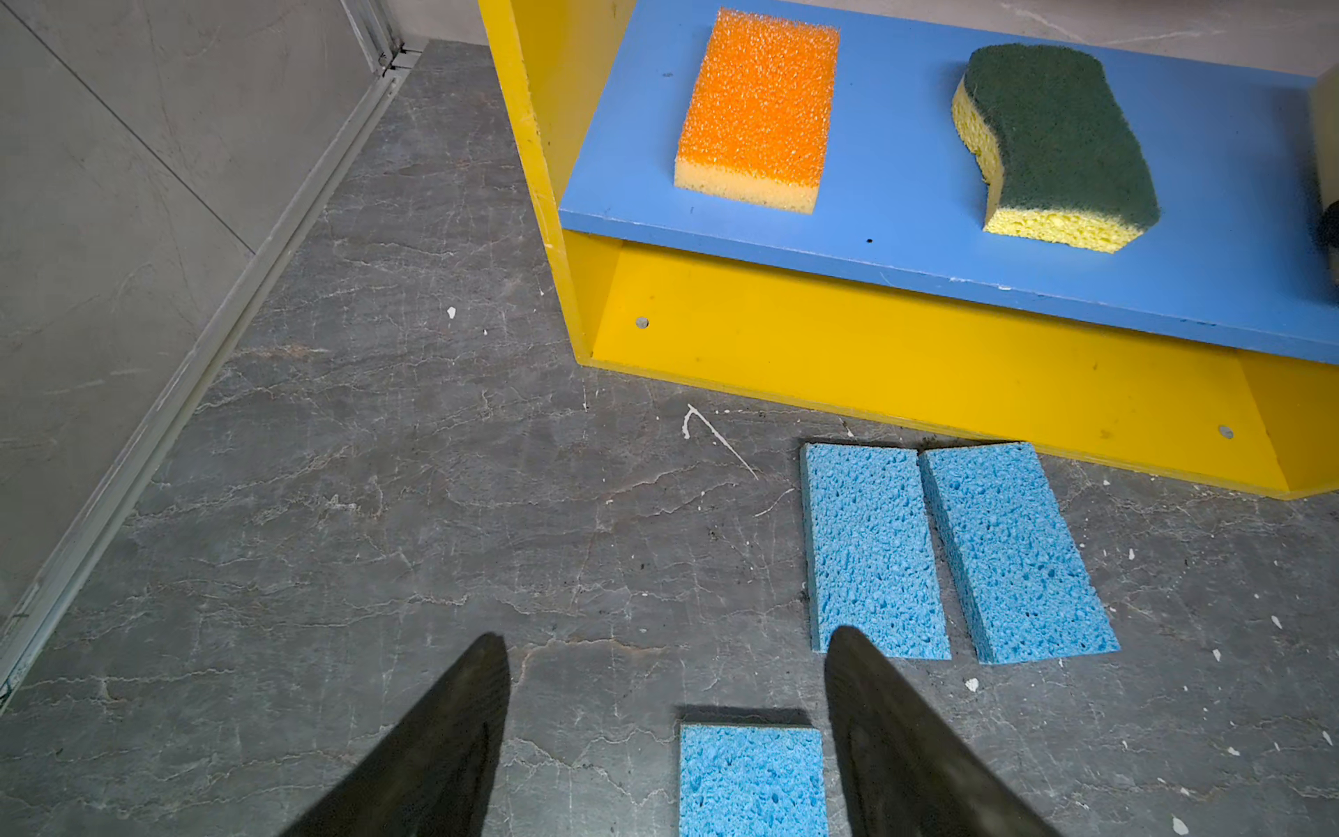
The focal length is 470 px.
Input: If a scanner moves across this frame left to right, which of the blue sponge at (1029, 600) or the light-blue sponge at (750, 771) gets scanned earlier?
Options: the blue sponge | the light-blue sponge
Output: the light-blue sponge
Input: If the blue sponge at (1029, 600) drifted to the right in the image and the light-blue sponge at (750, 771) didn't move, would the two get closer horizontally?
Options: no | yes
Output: no
